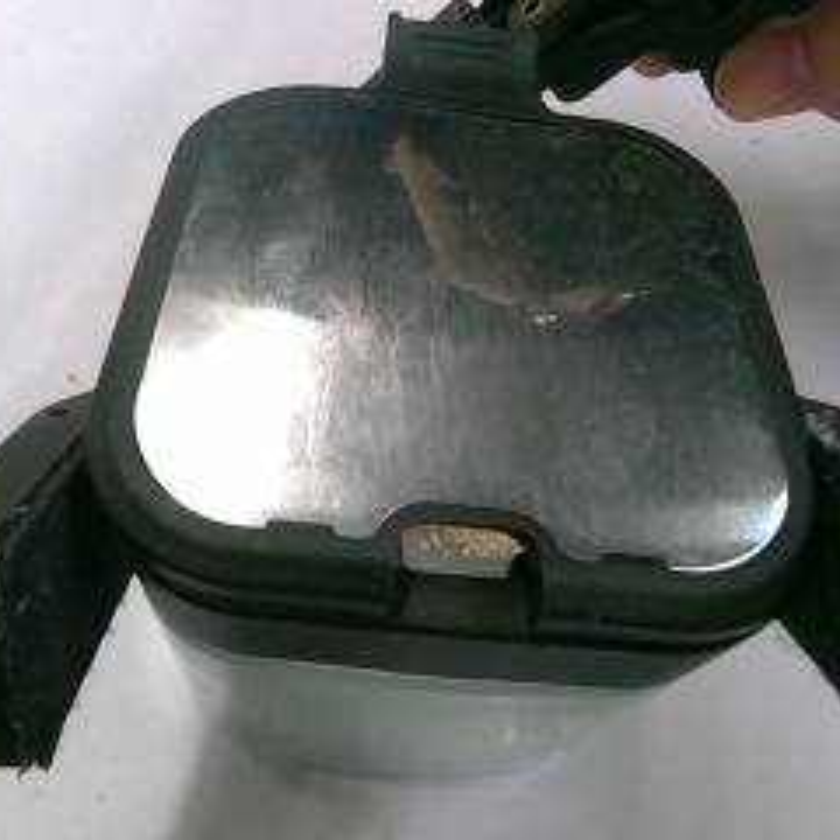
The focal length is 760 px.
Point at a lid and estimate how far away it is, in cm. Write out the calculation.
Position in the image: (446, 376)
Endpoints: (115, 333), (792, 394)
Span in pixels = sqrt((792 - 115)^2 + (394 - 333)^2) = 680 px
Actual span: about 7.1 cm
Distance from the camera = focal length * actual span / span in pixels = 760 * 7.1 / 680 = 7.9 cm
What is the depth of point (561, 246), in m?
0.088
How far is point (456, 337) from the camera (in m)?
0.080
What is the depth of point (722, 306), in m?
0.085
